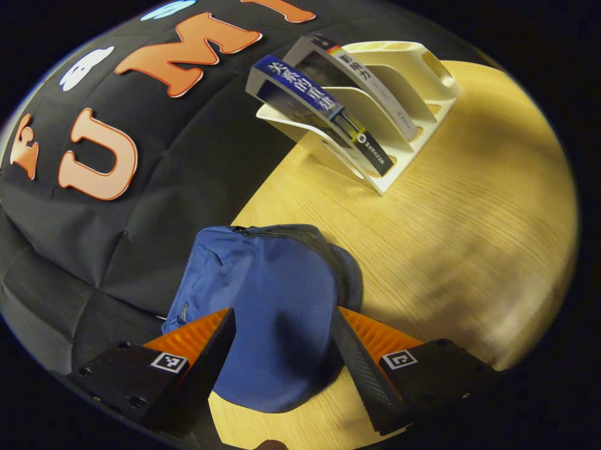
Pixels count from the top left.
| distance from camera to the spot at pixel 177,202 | 54.1 cm. |
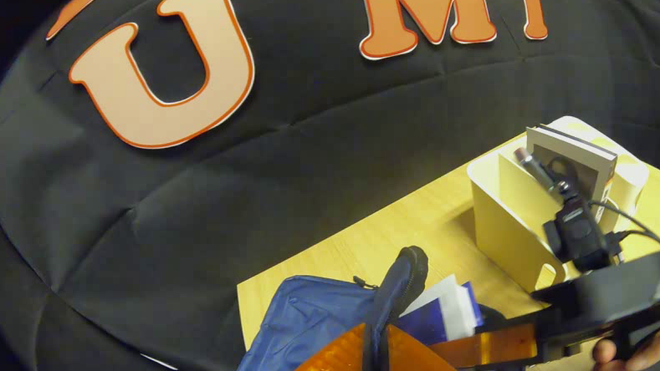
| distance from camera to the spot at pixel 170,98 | 35.2 cm. |
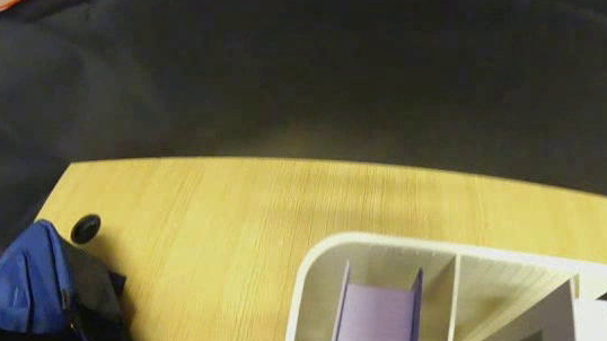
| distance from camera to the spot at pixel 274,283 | 37.6 cm. |
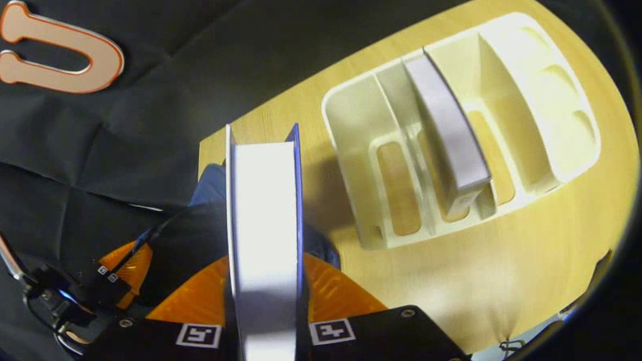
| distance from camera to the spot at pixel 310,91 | 60.4 cm. |
